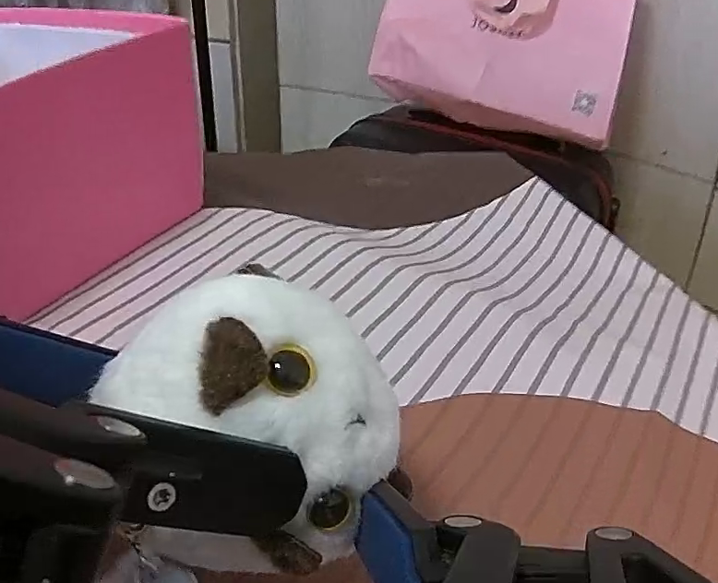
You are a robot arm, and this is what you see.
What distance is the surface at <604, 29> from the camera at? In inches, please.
28.5 in.
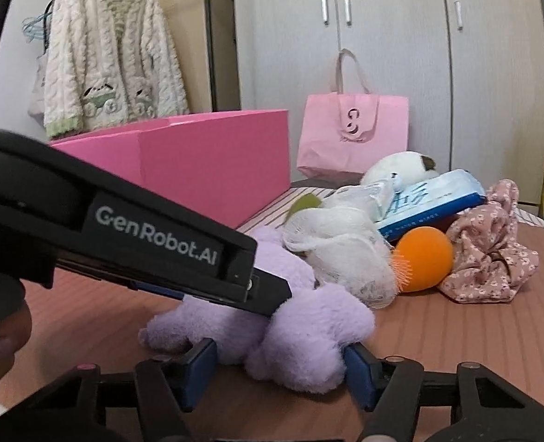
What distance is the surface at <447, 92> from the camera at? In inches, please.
36.5 in.
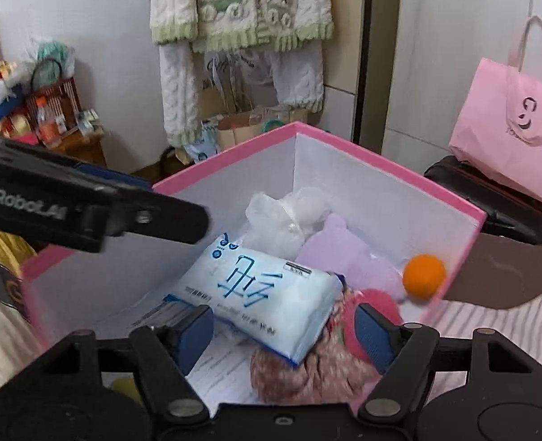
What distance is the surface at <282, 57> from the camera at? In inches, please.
42.2 in.
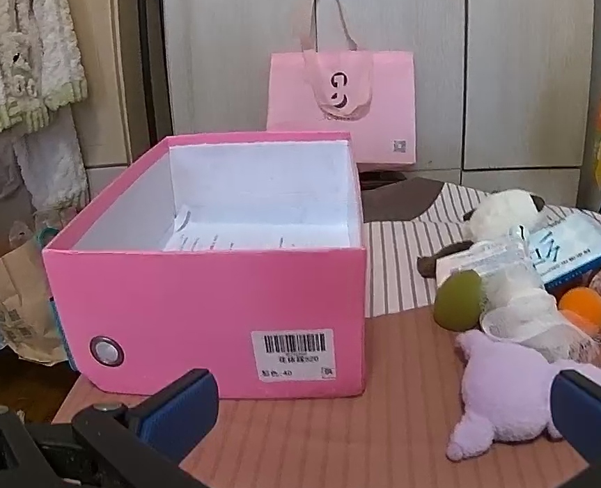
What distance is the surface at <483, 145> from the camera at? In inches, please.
48.1 in.
